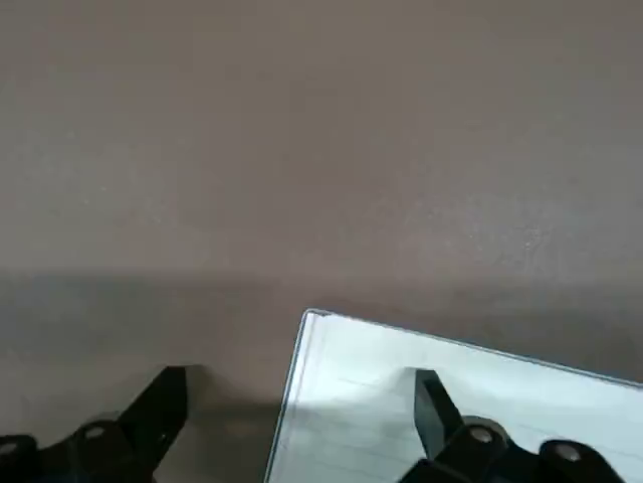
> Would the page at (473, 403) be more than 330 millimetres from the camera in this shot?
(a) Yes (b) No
b
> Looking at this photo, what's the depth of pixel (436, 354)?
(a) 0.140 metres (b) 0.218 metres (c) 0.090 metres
a
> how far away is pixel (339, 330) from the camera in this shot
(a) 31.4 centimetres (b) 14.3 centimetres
b
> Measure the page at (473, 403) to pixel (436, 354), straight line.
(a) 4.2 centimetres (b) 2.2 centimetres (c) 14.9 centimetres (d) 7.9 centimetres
b
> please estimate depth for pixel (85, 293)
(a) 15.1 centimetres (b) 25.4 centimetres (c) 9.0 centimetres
a
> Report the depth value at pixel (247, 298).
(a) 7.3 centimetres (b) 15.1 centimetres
b
